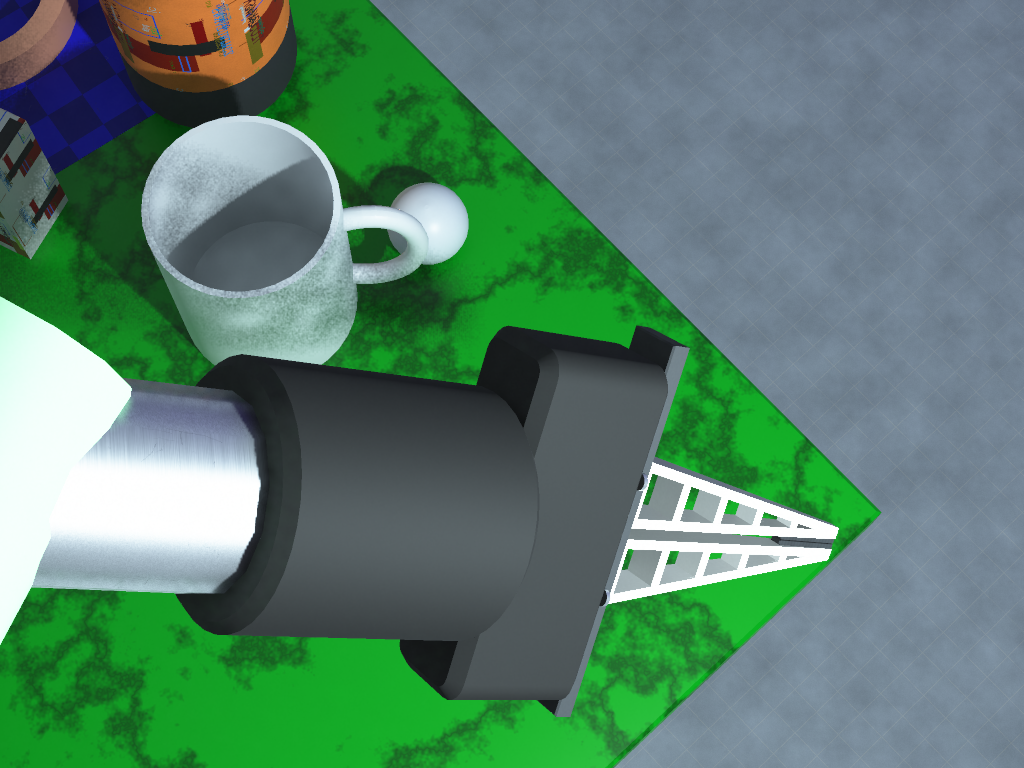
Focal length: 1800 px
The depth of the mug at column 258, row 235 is 35 inches.
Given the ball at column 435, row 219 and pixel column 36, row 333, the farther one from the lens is the ball at column 435, row 219.
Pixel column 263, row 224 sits 35 inches from the camera.
